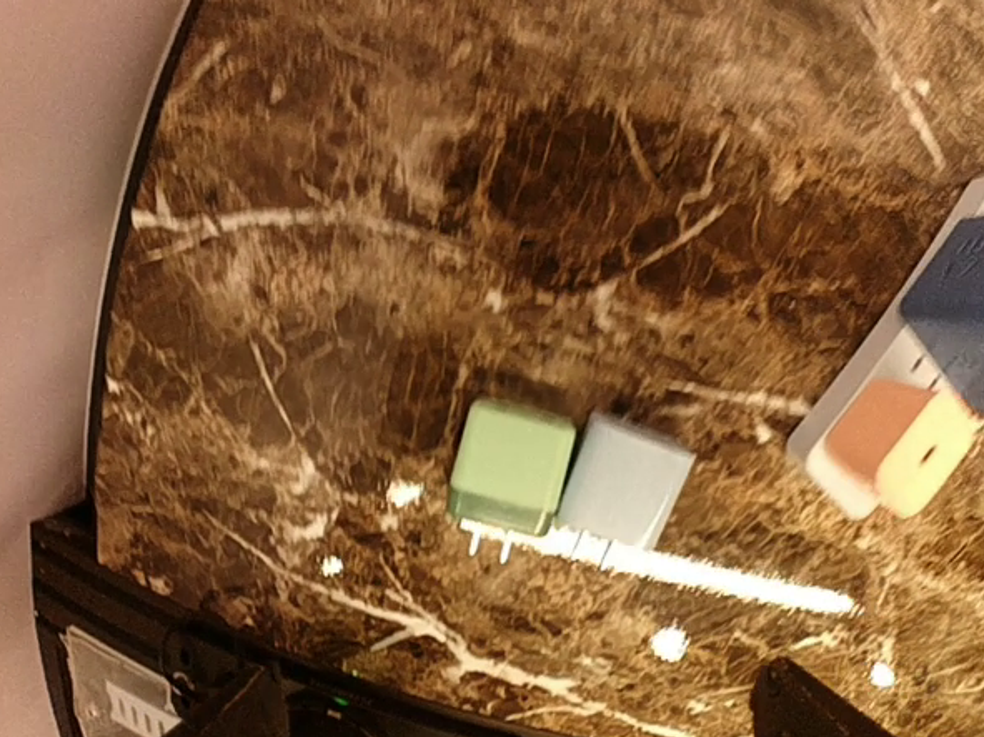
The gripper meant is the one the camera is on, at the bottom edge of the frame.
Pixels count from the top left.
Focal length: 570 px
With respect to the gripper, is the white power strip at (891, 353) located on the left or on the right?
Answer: Looks like right.
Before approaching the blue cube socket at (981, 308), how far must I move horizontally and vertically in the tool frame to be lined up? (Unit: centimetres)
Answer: To line the gripper up with the blue cube socket at (981, 308) in its own frame, it should move 14.6 cm to the right and 5.8 cm up.
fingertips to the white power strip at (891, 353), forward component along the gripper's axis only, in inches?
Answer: Estimated 4.8 in.
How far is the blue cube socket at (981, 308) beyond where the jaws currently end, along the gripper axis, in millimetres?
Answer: It's 76 mm.
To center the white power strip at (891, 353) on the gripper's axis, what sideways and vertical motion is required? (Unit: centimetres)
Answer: To center the white power strip at (891, 353) on the tool axis, the gripper moves 14.6 cm to the right and 2.6 cm up.
